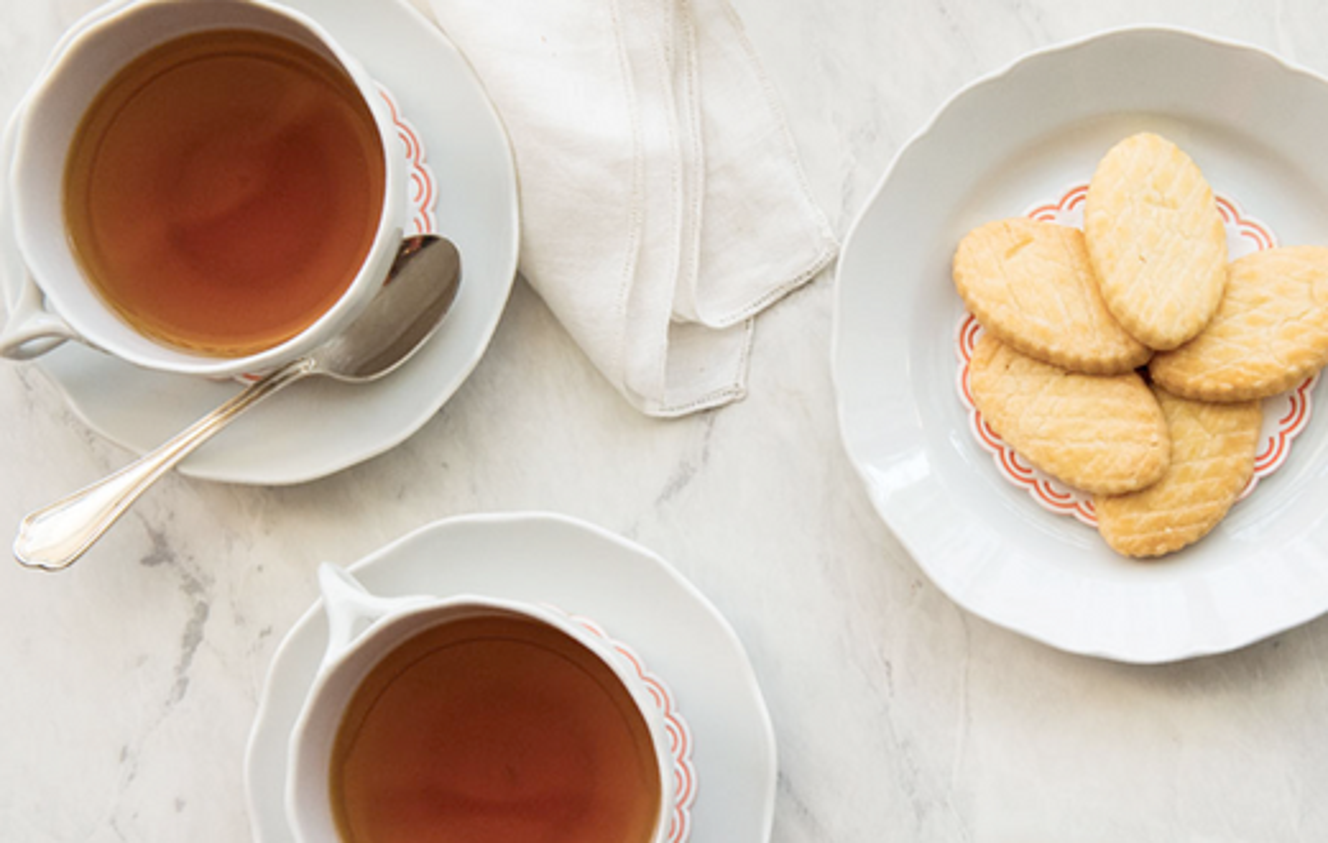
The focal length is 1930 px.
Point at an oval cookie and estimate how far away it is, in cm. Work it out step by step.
Location: (1155, 241)
Endpoints: (1135, 136), (1176, 346)
Apparent span = sqrt((1176 - 1135)**2 + (346 - 136)**2) = 214 px
Physical span ~ 5.6 cm
Depth = focal length * physical span / apparent span = 1930 * 5.6 / 214 = 50.5 cm
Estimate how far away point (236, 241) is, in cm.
49.7
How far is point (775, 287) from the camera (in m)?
0.544
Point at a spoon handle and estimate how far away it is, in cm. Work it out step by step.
Location: (128, 484)
Endpoints: (19, 560), (307, 358)
Apparent span = sqrt((307 - 19)**2 + (560 - 358)**2) = 352 px
Physical span ~ 9.3 cm
Depth = focal length * physical span / apparent span = 1930 * 9.3 / 352 = 51.0 cm
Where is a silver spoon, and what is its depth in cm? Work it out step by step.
Location: (335, 358)
Endpoints: (19, 558), (458, 266)
Apparent span = sqrt((458 - 19)**2 + (558 - 266)**2) = 527 px
Physical span ~ 13.9 cm
Depth = focal length * physical span / apparent span = 1930 * 13.9 / 527 = 50.9 cm
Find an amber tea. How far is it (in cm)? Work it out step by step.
Location: (226, 190)
Endpoints: (131, 325), (317, 54)
Apparent span = sqrt((317 - 131)**2 + (325 - 54)**2) = 329 px
Physical span ~ 8.4 cm
Depth = focal length * physical span / apparent span = 1930 * 8.4 / 329 = 49.3 cm
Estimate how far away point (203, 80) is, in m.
0.495
